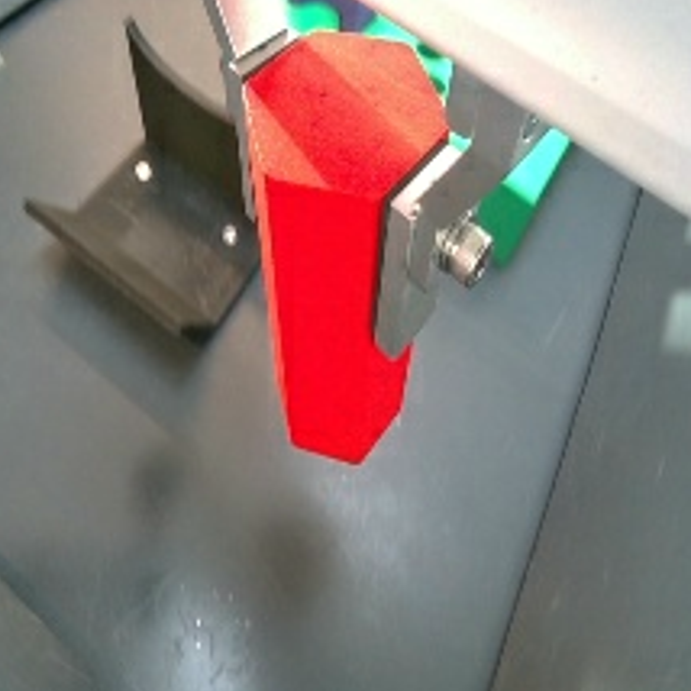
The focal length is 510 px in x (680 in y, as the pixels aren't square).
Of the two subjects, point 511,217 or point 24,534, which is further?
point 511,217

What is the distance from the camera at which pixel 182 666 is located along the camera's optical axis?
0.232 meters

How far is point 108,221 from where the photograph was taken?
0.326 meters

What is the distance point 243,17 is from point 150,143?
0.264 metres

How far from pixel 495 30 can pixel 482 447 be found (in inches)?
9.96

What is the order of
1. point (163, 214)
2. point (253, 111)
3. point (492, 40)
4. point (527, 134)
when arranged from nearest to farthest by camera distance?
point (492, 40) → point (527, 134) → point (253, 111) → point (163, 214)

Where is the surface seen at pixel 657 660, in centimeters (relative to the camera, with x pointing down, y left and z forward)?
(9.6, -12.6, 21.0)

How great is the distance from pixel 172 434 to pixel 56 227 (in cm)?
11.4

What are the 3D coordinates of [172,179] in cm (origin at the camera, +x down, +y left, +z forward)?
(-8.8, 12.2, 34.7)

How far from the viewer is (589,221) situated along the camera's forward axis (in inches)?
15.57

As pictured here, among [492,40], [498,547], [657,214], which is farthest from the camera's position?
[657,214]

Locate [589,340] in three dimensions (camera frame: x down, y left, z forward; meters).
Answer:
(-0.002, -0.162, 0.347)

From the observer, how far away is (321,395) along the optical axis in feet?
0.526

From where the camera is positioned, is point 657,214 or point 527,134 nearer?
point 527,134

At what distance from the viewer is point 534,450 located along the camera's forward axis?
0.307m

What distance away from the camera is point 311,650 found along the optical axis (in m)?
0.244

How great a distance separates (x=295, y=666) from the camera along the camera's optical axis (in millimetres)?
240

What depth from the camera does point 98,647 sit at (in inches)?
9.05

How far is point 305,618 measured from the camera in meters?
0.249

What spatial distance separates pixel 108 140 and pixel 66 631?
0.856ft

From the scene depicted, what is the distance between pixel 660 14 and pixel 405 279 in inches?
2.52

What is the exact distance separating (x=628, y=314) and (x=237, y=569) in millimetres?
270

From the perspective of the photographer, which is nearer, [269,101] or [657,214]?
[269,101]
